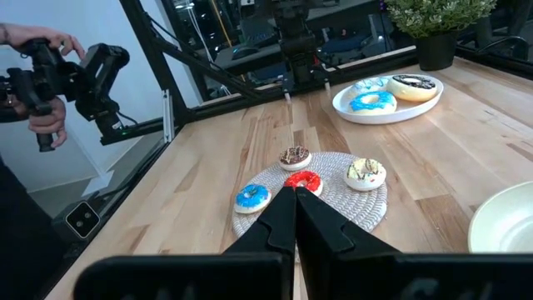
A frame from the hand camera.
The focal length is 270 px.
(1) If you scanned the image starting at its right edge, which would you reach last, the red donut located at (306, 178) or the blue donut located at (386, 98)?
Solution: The red donut.
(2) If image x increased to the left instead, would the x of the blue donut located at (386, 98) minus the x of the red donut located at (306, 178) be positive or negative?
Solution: Negative.
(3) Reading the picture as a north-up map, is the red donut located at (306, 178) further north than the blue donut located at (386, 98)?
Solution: No.
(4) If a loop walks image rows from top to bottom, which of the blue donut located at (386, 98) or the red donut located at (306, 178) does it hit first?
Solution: The blue donut.
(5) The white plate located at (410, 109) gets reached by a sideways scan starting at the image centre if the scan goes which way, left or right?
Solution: Right.
